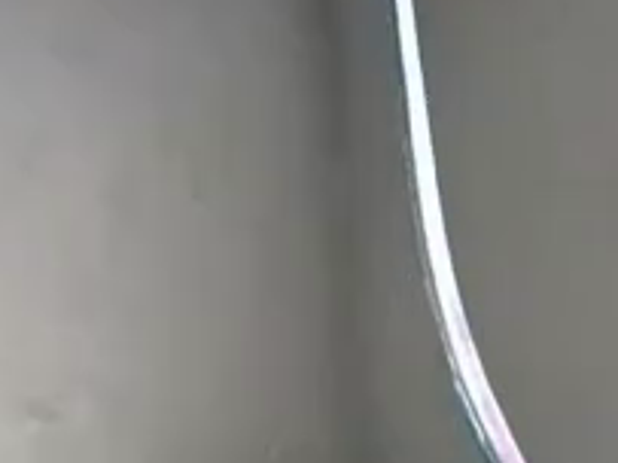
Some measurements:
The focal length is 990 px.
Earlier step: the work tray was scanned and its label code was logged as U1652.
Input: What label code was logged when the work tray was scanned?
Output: The logged label code was U1652.
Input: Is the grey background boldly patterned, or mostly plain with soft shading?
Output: Mostly plain with soft shading
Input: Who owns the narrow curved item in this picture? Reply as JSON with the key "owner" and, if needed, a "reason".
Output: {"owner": null, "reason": "The photo can't show who owns it."}
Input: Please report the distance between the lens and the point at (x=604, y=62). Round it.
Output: around 6 inches
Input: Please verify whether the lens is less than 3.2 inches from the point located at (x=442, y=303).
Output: no
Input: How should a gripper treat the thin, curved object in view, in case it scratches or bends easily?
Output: Grip it gently, without twisting.
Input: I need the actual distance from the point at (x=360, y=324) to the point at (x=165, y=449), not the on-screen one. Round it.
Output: around 1 inch
